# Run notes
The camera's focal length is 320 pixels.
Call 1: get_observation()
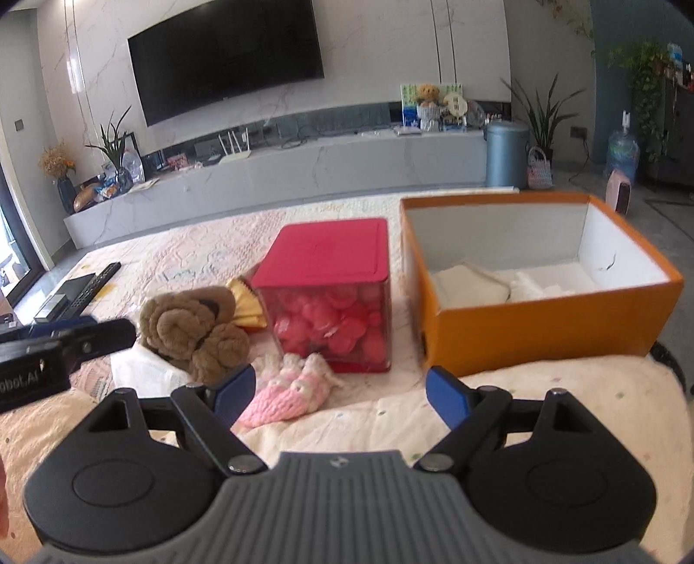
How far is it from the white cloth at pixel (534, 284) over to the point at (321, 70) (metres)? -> 1.75 m
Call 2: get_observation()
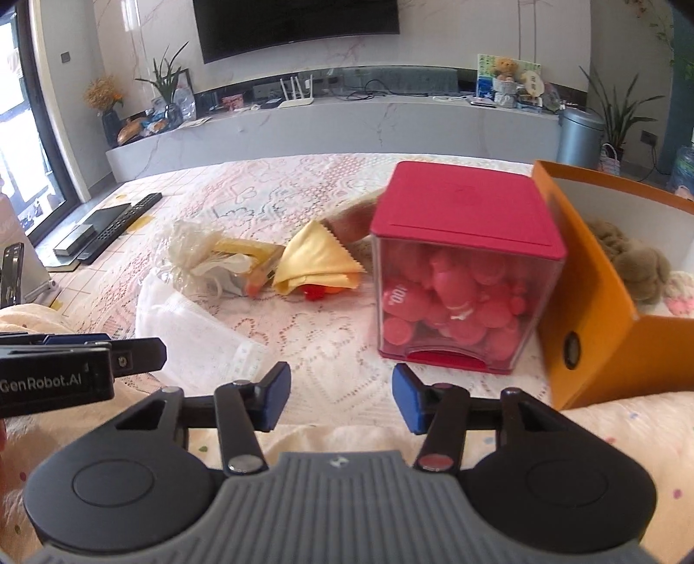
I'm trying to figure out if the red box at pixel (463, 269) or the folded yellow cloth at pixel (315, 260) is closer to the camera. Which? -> the red box
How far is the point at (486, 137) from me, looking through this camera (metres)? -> 1.45 m
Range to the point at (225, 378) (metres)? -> 0.21 m
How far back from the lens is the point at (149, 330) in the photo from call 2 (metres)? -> 0.23 m
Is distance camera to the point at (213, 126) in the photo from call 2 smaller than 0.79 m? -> nope
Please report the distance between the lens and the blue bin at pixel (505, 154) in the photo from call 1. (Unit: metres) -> 1.43 m
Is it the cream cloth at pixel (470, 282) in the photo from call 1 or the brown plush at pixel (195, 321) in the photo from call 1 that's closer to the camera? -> the brown plush
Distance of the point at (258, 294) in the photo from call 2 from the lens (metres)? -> 0.32 m
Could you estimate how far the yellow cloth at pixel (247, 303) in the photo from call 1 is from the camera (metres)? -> 0.38 m
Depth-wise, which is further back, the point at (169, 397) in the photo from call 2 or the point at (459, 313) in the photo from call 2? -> the point at (459, 313) in the photo from call 2
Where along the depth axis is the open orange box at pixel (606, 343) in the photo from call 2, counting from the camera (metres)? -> 0.14 m
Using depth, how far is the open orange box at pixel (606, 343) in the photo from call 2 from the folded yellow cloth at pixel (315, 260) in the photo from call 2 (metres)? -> 0.24 m
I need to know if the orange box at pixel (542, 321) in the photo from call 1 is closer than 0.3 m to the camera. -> yep
